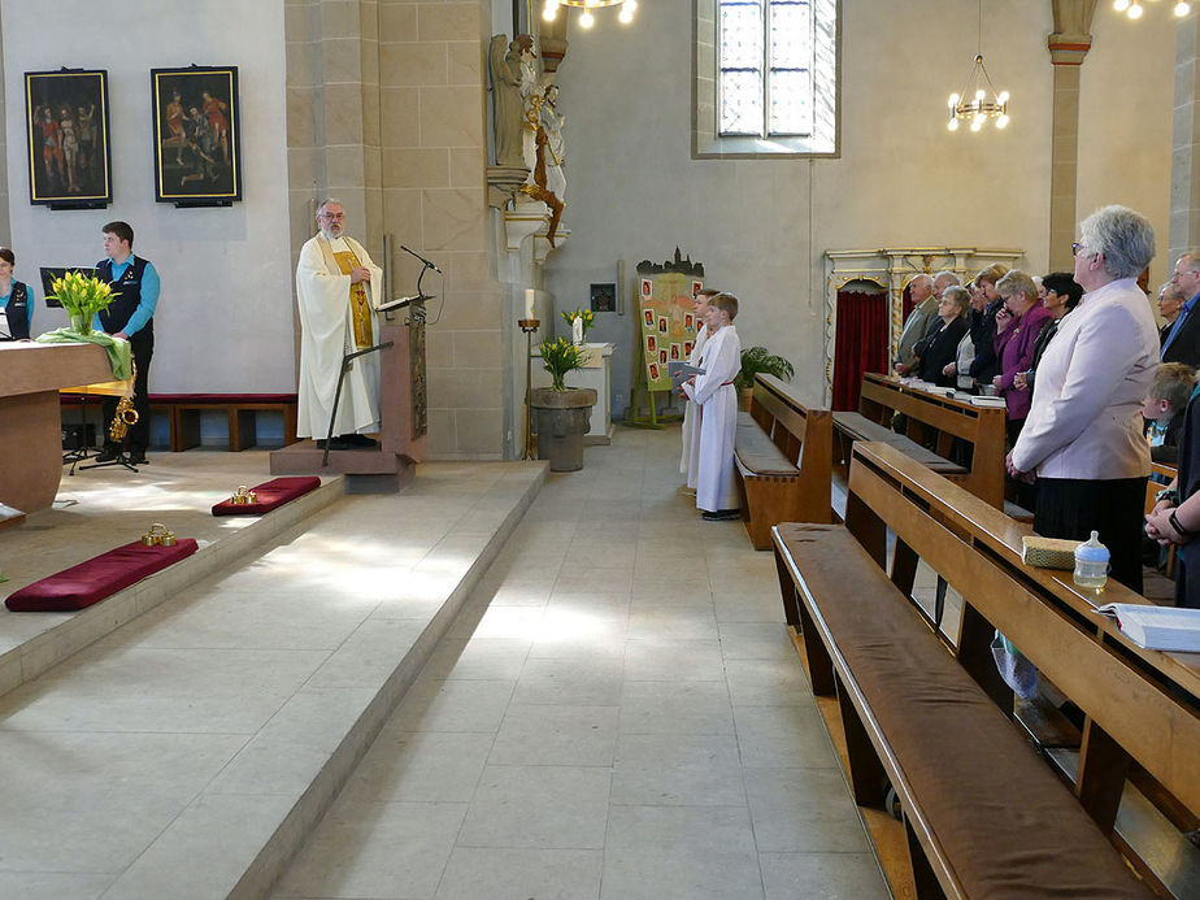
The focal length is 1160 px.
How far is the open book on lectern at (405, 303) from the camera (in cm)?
749.6
